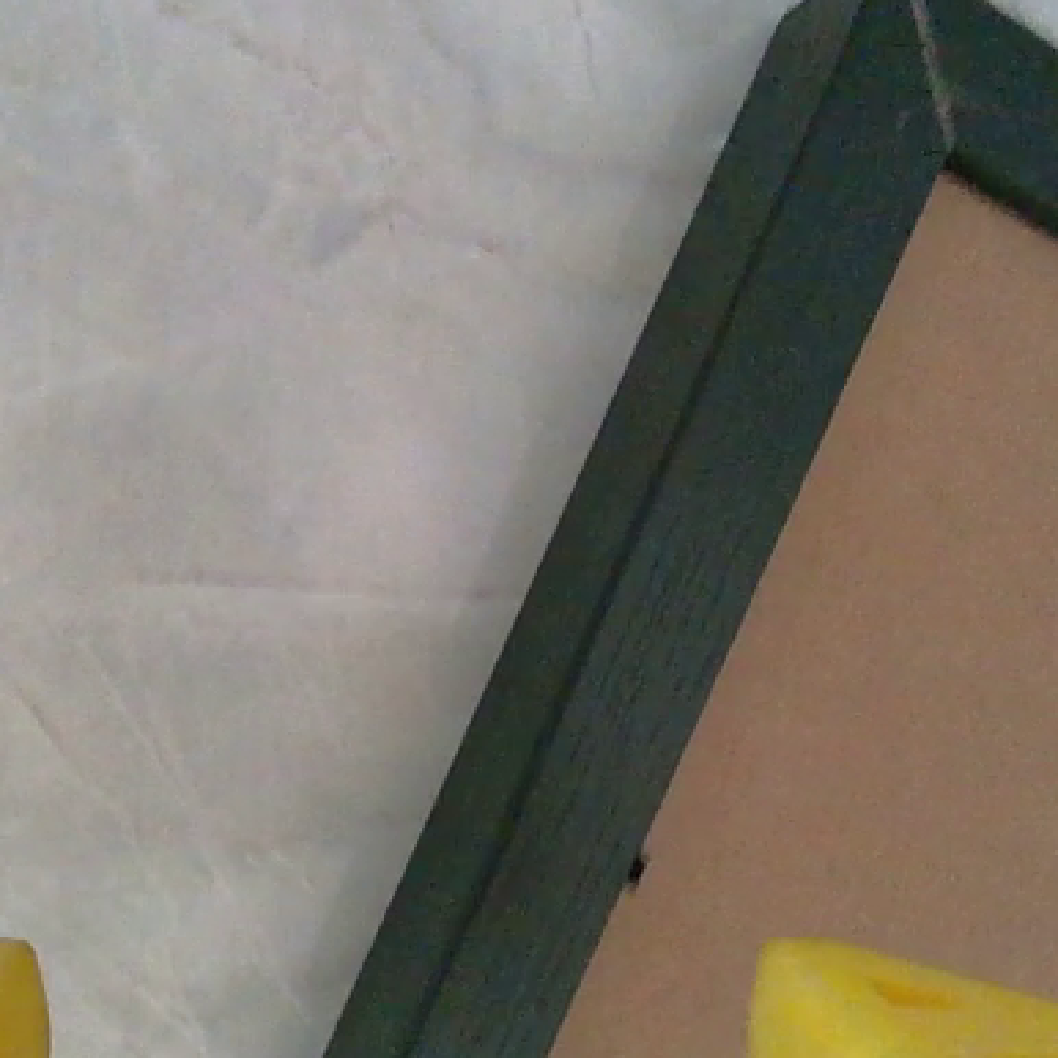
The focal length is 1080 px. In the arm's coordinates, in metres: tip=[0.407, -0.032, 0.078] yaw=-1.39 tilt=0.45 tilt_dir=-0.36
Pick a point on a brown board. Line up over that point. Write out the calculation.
Brown board: at (988, 749)
Going straight down, the gripper lands at: (293, 816)
Error right in the image ≈ 0.109 m
Error up in the image ≈ 0.003 m
Image right, in the arm's axes = (cos(yaw), sin(yaw)) = (cos(-1.39), sin(-1.39)) = (0.180, -0.984)
Image up, in the arm's axes = (-sin(yaw), cos(yaw)) = (0.984, 0.180)
Move = error right · image right + error up · image up = 0.109 · (0.180, -0.984) + 0.003 · (0.984, 0.180) = (0.023, -0.107) m
Goal = tip + move = (0.407, -0.032) + (0.023, -0.107) = (0.430, -0.139) m
Length of the move = √(0.023² + (-0.107)²) = 0.109 m
Lined up to begin with (within 0.02 m)? 0.109 ≥ 0.02, so no
